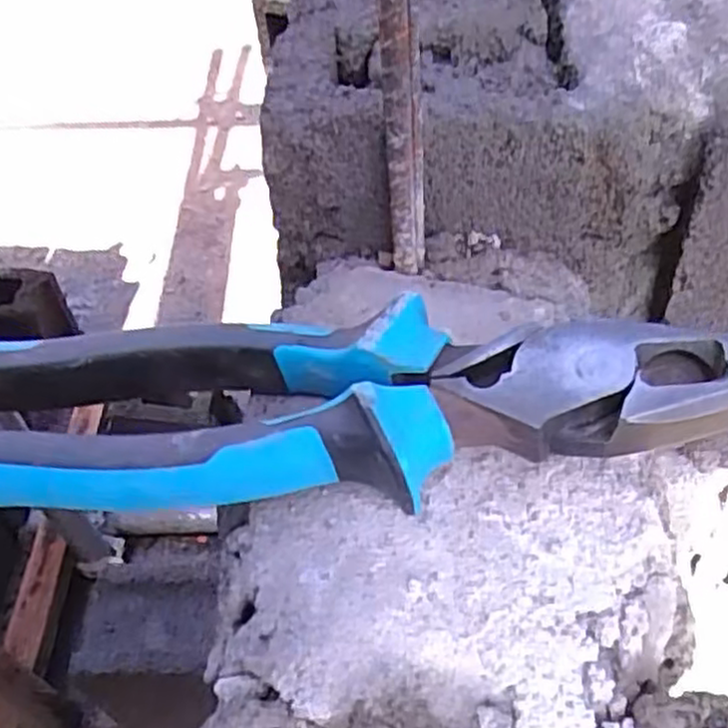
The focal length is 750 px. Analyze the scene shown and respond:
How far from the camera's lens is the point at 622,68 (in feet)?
0.769

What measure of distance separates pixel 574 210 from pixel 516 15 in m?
0.069

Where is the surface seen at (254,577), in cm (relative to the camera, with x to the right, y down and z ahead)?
(-2.6, 5.2, 18.4)

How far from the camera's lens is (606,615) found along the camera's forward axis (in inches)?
6.76

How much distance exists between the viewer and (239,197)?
201.0 centimetres

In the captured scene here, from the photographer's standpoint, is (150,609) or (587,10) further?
(150,609)

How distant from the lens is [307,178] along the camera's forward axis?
24.2cm

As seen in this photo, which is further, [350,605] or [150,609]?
[150,609]

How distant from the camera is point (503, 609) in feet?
0.561

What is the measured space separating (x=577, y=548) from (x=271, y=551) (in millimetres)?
76

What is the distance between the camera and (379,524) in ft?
0.623

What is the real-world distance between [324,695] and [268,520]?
1.89 inches

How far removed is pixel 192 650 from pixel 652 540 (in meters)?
0.702

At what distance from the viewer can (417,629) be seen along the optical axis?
169mm

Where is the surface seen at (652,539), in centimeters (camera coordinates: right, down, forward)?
(7.2, 4.4, 18.1)

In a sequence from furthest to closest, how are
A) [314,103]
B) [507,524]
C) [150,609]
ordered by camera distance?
[150,609] → [314,103] → [507,524]

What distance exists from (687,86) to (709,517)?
31.8cm

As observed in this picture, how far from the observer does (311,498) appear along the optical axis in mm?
196

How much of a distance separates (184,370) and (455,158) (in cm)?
10.3

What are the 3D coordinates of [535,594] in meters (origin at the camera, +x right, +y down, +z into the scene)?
(0.040, 0.054, 0.173)

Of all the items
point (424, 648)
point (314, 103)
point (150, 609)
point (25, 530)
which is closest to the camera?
point (424, 648)

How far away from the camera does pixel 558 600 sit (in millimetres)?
172

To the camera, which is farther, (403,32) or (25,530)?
(25,530)
